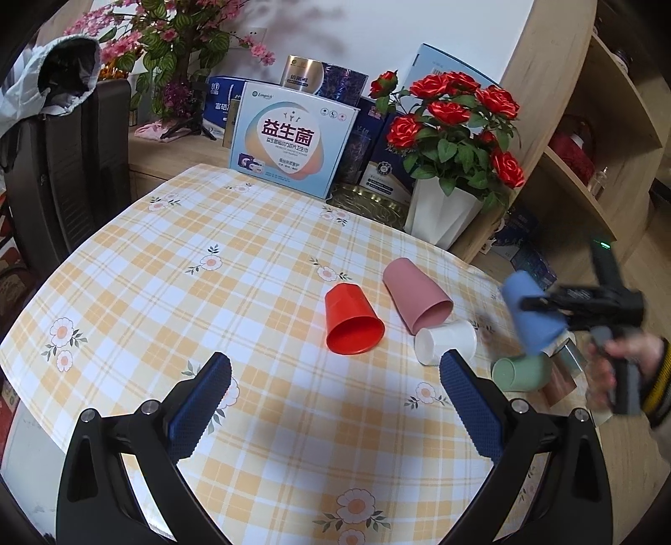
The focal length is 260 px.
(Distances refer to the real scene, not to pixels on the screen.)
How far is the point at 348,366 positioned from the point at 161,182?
61.6 cm

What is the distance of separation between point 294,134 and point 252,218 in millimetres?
250

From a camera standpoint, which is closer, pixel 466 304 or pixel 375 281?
pixel 375 281

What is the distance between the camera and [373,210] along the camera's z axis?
668 millimetres

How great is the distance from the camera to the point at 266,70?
0.629m

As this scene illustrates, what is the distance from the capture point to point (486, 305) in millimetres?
486

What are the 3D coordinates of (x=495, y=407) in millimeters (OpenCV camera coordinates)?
(54, 43, 66)

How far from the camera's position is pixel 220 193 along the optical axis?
1.470 feet

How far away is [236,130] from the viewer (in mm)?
524

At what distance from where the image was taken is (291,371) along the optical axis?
25.7cm

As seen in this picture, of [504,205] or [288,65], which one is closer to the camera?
[504,205]

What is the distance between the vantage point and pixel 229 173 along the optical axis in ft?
1.698

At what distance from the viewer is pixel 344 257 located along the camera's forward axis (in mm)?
427

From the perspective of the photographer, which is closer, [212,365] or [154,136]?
[212,365]

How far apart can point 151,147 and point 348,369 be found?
840 mm

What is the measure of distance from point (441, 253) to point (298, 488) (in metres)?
0.532

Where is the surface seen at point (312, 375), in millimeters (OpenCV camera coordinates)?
(-23, 104, 263)

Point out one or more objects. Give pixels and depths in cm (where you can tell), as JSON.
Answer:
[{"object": "pink cup", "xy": [413, 296], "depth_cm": 33.5}, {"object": "blue cup", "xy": [531, 317], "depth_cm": 24.8}, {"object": "checked tablecloth", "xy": [189, 294], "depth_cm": 27.6}, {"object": "green cup", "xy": [520, 371], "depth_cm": 29.6}, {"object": "wooden shelf", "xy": [596, 126]}, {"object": "red cup", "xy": [352, 321]}]
